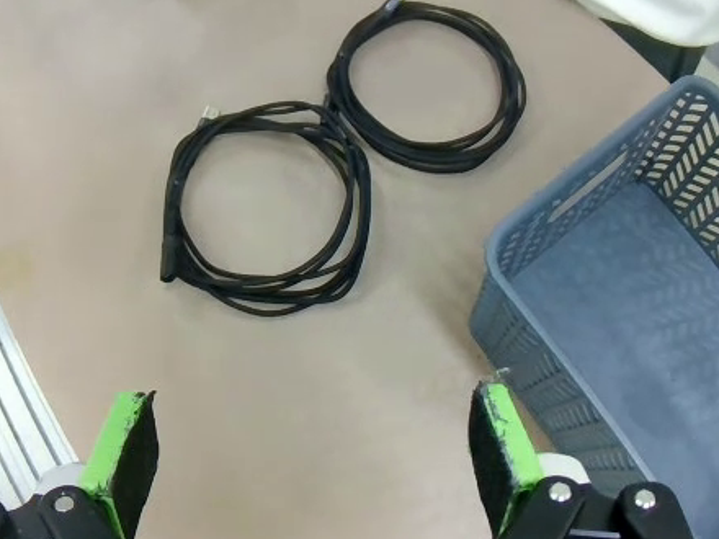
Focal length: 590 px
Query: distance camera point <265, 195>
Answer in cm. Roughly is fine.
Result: From the lens, point <265, 195> is about 45 cm away.
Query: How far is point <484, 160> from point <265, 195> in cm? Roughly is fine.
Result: Point <484, 160> and point <265, 195> sit about 17 cm from each other.
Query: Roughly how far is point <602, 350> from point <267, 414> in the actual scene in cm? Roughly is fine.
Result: The distance of point <602, 350> from point <267, 414> is about 24 cm.
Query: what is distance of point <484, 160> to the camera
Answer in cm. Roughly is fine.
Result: In this image, the depth of point <484, 160> is roughly 45 cm.
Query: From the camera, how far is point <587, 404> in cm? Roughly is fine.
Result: The distance from the camera to point <587, 404> is 28 cm.
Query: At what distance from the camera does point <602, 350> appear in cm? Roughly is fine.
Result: Measured from the camera, point <602, 350> is 41 cm away.
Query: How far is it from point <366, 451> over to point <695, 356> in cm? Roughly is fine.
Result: The actual distance between point <366, 451> and point <695, 356> is close to 26 cm.
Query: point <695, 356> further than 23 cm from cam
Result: yes
